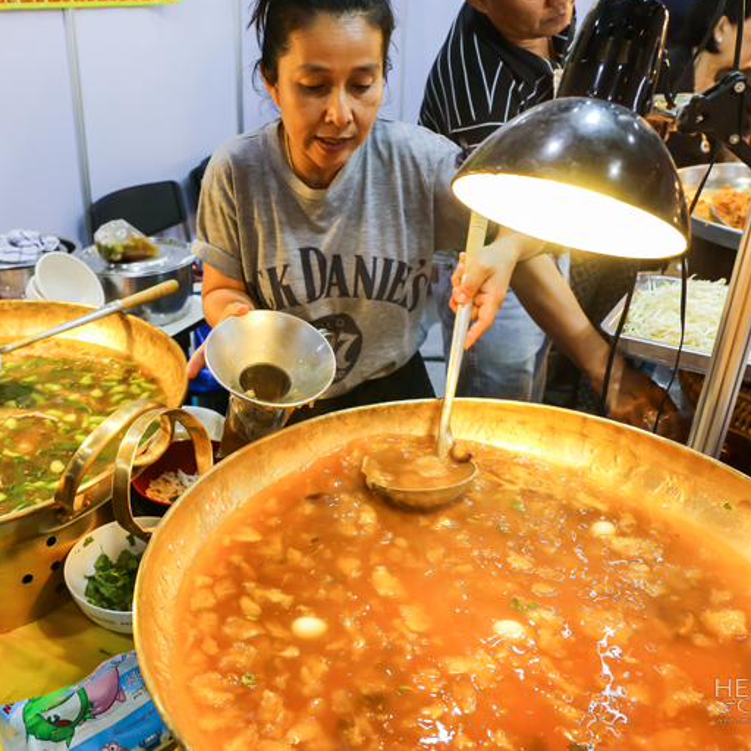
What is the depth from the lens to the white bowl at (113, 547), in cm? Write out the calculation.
Edges: (140, 517), (111, 630)
Physical size parallel to the image plane ≈ 26.7 cm
Apparent size = √((140 - 111)² + (630 - 517)²) = 117 px
Focal length ≈ 660 px
Distance from the camera = focal length × physical size / apparent size = 660 × 26.7 / 117 = 150.6 cm
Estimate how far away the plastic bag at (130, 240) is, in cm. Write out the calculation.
Edges: (95, 245), (156, 245)
Physical size parallel to the image plane ≈ 34.3 cm
Apparent size = 156 - 95 = 61 px
Distance from the camera = focal length × physical size / apparent size = 660 × 34.3 / 61 = 371.1 cm
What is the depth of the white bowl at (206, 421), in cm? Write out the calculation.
Edges: (175, 425), (224, 424)
Physical size parallel to the image plane ≈ 15.7 cm
Apparent size = √((224 - 175)² + (425 - 424)²) = 49 px
Distance from the camera = focal length × physical size / apparent size = 660 × 15.7 / 49 = 211.5 cm
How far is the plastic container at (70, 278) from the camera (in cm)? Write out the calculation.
Edges: (26, 290), (105, 299)
Physical size parallel to the image plane ≈ 39.2 cm
Apparent size = √((105 - 26)² + (299 - 290)²) = 80 px
Distance from the camera = focal length × physical size / apparent size = 660 × 39.2 / 80 = 323.4 cm
